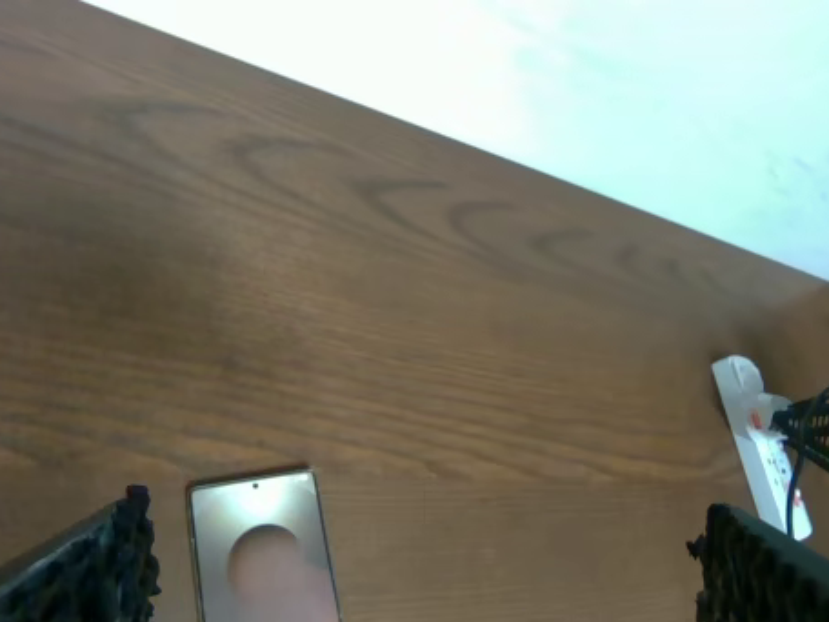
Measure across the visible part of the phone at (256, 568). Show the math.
Physical size: about 7.8 cm
Edge pixels: (195, 575), (330, 560)
Apparent size = sqrt((330 - 195)^2 + (575 - 560)^2) = 136 px
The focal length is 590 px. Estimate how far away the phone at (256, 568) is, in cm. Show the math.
Depth = focal length * physical size / apparent size = 590 * 7.8 / 136 = 33.8 cm
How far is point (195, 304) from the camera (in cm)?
39.8
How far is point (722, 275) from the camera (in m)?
0.83
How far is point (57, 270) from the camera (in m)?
0.36
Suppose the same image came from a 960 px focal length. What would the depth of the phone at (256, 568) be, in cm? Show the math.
Depth = focal length * physical size / apparent size = 960 * 7.8 / 136 = 55.1 cm
